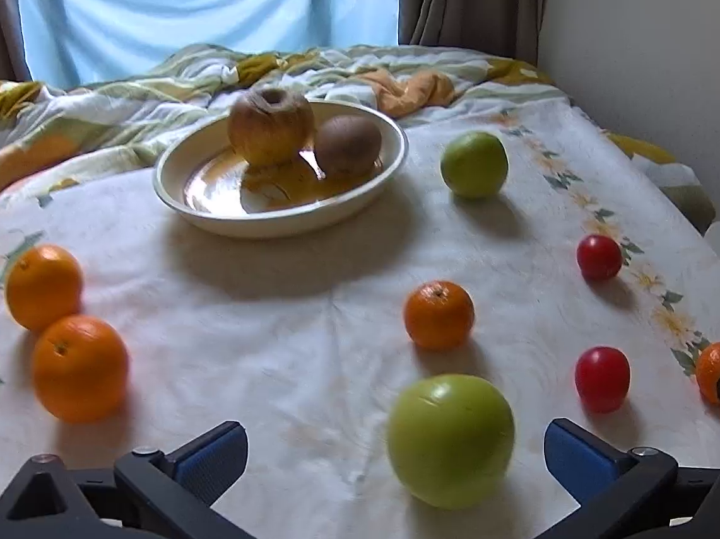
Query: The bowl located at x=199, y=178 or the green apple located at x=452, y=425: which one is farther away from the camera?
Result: bowl
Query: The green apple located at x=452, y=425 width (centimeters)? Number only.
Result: 4.5
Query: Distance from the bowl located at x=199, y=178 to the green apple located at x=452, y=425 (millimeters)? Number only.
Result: 299
